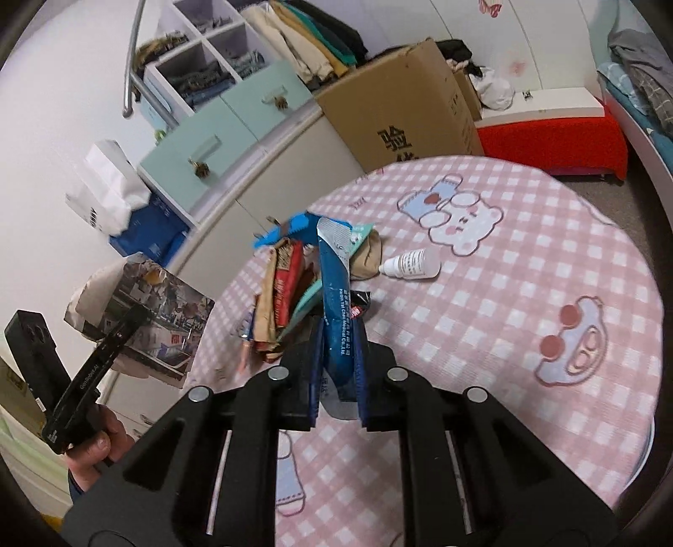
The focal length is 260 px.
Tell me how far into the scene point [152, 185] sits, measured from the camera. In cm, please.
Roughly 64.2cm.
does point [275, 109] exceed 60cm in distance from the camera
yes
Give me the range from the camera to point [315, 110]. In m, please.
It's roughly 0.966m from the lens.
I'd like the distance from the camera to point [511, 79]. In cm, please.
The camera is 86.9cm from point [511, 79].
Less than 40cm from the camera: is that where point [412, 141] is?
no
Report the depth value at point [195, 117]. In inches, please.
Around 26.8in.
